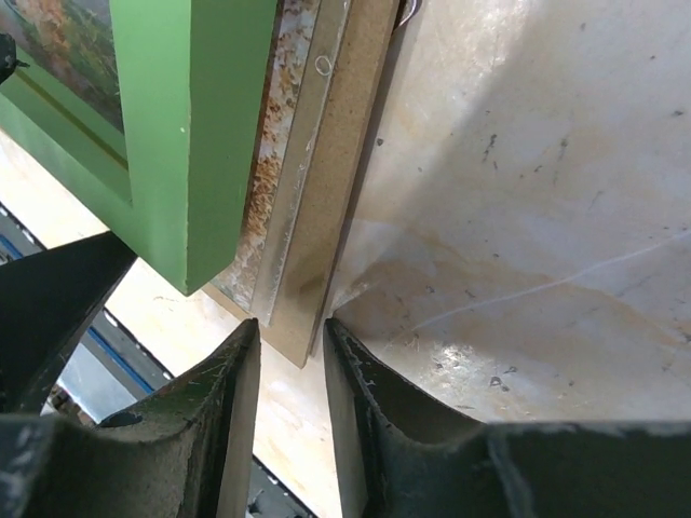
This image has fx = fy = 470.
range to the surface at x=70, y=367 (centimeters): 55.4
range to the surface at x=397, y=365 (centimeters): 14.1
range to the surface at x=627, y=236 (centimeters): 8.0
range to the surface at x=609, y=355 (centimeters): 9.5
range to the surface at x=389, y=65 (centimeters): 8.6
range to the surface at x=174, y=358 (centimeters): 28.3
